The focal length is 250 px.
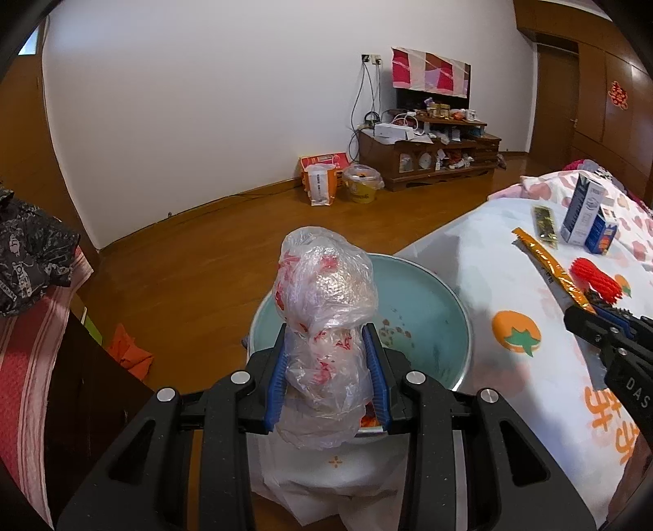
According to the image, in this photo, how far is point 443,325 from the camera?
270mm

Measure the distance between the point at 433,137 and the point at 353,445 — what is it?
1.97 meters

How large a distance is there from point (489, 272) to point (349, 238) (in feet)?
3.79

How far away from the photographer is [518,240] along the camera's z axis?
12.00 inches

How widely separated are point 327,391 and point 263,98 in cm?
189.3

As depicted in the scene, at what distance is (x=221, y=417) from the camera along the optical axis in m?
0.06

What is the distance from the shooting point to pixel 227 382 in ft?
0.23

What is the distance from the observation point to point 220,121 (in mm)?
1428

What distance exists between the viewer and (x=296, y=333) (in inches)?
4.29

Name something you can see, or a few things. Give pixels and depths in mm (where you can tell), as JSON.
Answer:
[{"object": "dark cabinet", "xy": [82, 392]}, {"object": "crumpled clear plastic bag", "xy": [325, 302]}, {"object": "pale blue bin", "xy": [425, 294], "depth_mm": 294}]

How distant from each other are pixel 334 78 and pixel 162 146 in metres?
1.36

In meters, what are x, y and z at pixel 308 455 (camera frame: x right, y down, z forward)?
(-0.028, 0.289, 0.313)

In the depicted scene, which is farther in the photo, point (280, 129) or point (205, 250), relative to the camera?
point (280, 129)

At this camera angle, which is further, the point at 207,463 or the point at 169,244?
the point at 169,244

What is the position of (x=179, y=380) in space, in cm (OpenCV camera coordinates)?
(-58.2, 43.7, 79.9)

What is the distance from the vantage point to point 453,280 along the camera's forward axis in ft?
0.90

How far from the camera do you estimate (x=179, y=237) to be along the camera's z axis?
1.56 metres

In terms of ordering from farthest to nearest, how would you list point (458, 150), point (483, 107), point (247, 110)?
point (483, 107) → point (458, 150) → point (247, 110)
